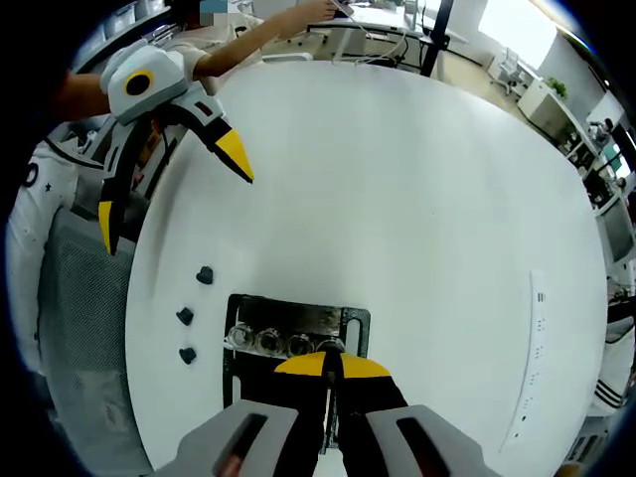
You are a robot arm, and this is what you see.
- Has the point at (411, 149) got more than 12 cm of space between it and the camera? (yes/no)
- Yes
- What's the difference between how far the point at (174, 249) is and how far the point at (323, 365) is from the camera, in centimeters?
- 11.8 cm
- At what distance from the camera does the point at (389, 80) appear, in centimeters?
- 31.3 cm
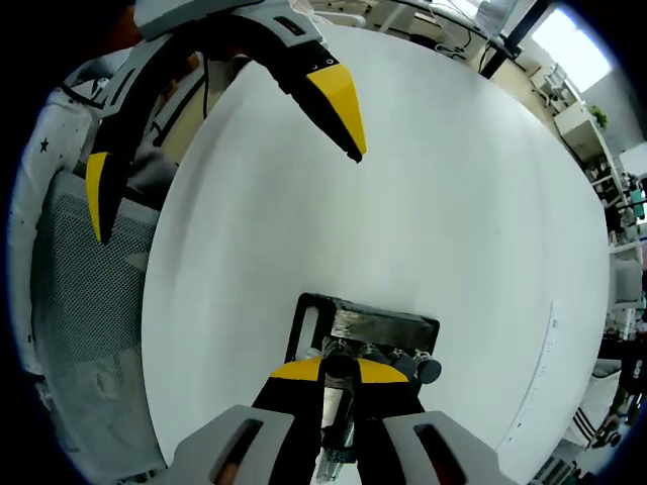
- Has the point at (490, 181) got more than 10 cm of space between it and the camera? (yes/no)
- Yes
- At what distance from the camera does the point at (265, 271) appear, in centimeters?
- 18.7 cm
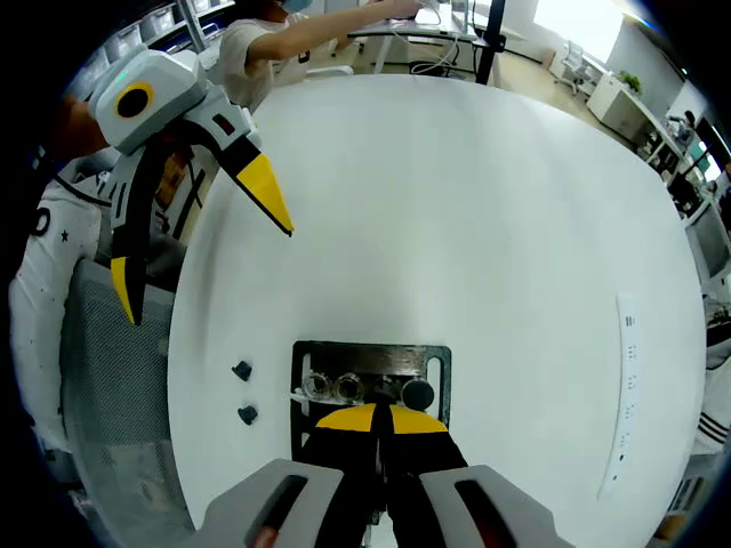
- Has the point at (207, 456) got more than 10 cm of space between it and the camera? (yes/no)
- Yes
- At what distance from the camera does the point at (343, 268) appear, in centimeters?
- 23.0 cm
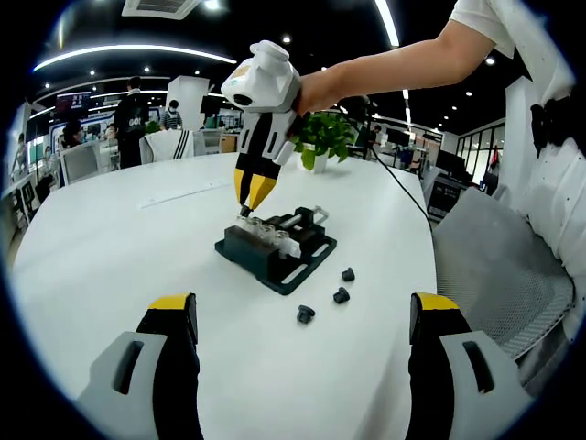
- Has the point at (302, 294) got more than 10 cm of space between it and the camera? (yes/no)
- Yes
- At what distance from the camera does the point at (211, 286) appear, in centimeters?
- 20.0 cm
